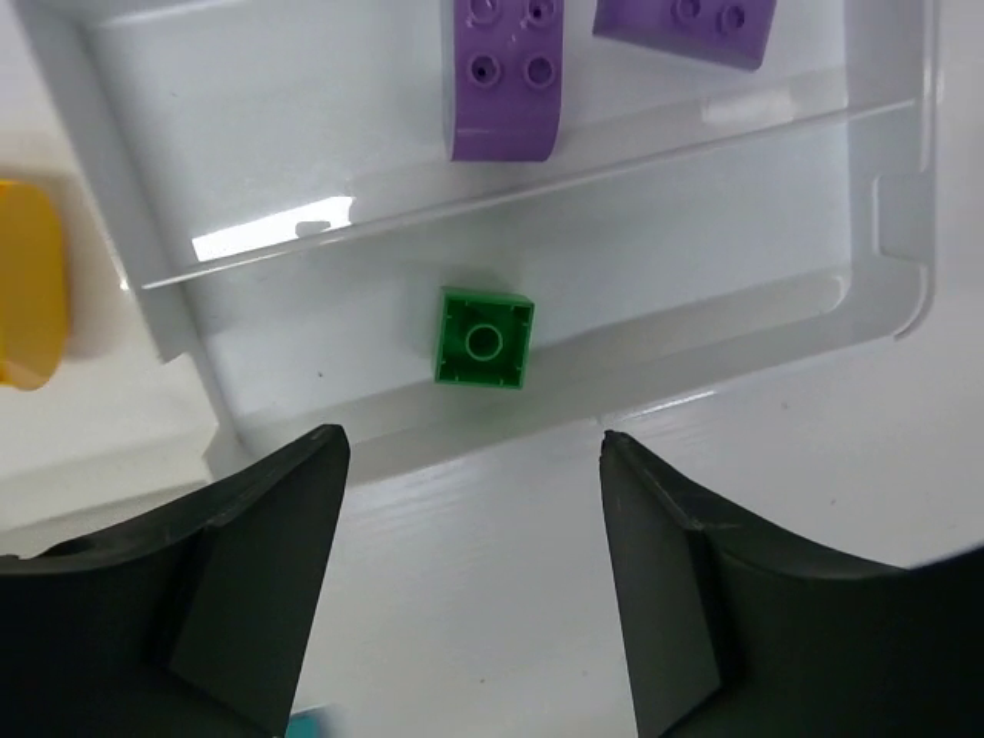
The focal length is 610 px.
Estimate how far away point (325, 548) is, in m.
0.13
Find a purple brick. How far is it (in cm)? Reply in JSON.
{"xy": [723, 31], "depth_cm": 19.5}
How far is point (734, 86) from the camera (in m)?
0.22
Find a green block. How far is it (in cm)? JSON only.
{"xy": [486, 326], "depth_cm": 21.2}
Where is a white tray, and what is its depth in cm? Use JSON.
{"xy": [726, 223], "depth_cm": 23.7}
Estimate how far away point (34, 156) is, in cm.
19.2
